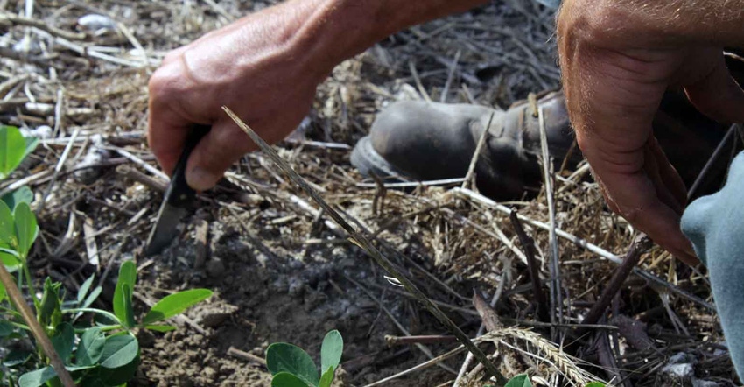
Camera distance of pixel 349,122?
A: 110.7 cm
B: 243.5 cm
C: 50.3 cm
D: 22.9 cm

A

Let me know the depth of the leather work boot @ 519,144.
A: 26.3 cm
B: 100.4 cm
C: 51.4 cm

B

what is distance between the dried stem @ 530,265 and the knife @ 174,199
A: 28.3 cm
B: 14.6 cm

A

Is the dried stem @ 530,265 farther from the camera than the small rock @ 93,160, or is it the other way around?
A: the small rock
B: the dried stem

A

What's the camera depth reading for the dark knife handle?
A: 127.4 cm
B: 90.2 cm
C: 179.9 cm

B

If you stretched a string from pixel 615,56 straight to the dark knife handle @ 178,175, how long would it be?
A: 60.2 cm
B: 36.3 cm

B

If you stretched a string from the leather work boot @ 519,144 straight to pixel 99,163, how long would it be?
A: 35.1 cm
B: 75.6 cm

A

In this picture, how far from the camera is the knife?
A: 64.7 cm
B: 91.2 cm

B

